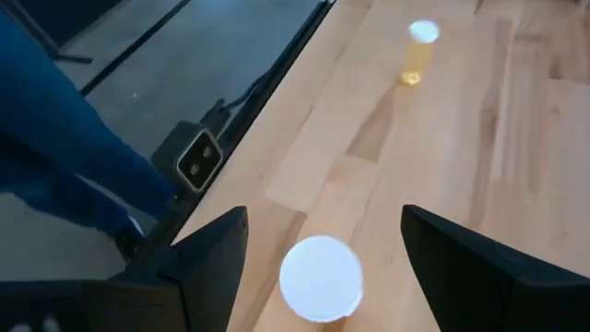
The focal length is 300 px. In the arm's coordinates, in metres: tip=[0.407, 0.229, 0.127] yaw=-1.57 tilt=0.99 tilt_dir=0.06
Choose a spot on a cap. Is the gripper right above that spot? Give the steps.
Cap: pixel (322, 278)
Where the gripper would land: (330, 268)
Gap right in the picture: about -0.005 m
Gap up in the picture: about -0.006 m
Picture right, in the arm's axes = (cos(yaw), sin(yaw)) = (cos(-1.57), sin(-1.57)) = (0.001, -1.000)
Picture up, in the arm's axes = (-sin(yaw), cos(yaw)) = (1.000, 0.001)
Move = gap right * picture right + gap up * picture up = -0.005 * (0.001, -1.000) + (-0.006) * (1.000, 0.001) = (-0.006, 0.005) m
Target = tip + move = (0.407, 0.229) + (-0.006, 0.005) = (0.401, 0.234) m
Distance to move = sqrt((-0.006)^2 + 0.005^2) = 0.008 m
Lined up (within 0.02 m)? 0.008 < 0.02, so yes
